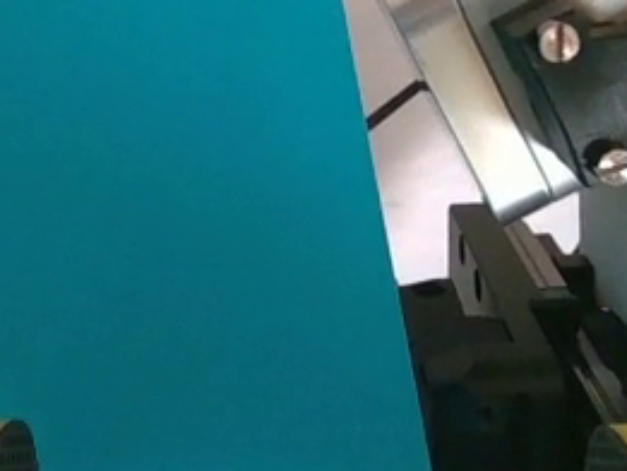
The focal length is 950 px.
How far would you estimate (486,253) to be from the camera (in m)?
0.185

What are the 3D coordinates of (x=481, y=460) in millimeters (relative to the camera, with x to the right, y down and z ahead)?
(25, 33, 147)

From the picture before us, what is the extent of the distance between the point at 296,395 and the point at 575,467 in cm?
5.1

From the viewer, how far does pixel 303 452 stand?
12.2 cm

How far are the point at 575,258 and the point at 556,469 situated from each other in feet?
0.149

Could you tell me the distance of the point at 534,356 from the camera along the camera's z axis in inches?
5.91

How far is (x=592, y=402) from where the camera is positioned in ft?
0.476

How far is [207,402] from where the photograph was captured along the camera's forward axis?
0.120 meters

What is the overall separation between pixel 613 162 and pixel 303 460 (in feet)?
0.188

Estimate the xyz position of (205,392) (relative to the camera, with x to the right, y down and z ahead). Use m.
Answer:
(-0.013, 0.019, 0.120)

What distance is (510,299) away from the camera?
0.549 ft

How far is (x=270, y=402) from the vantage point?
0.121 metres

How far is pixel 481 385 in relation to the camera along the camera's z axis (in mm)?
145

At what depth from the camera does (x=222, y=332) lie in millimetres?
119

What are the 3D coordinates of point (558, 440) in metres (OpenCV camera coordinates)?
(0.036, 0.030, 0.145)
